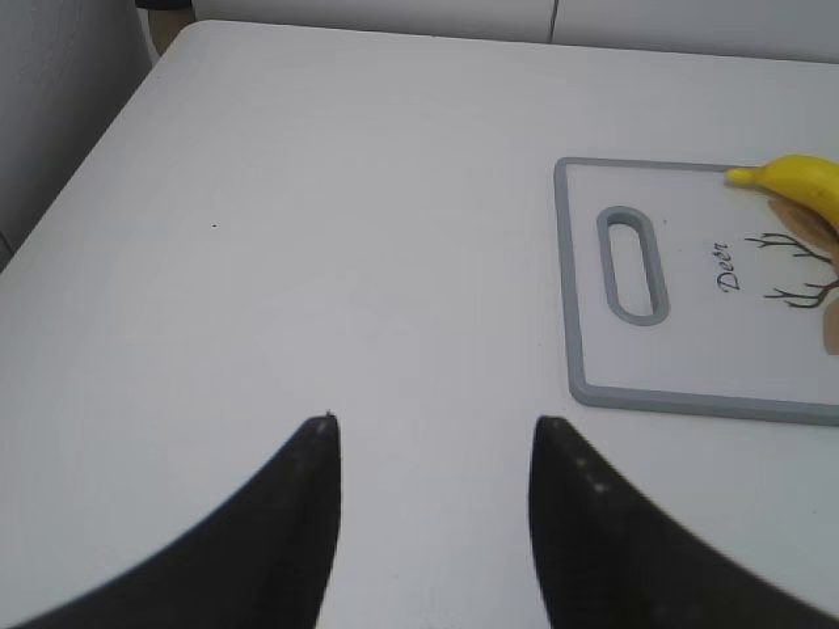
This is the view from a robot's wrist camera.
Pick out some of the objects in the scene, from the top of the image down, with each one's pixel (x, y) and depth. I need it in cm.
1. yellow banana: [812, 182], 47.1 cm
2. gray cutting board: [681, 285], 44.1 cm

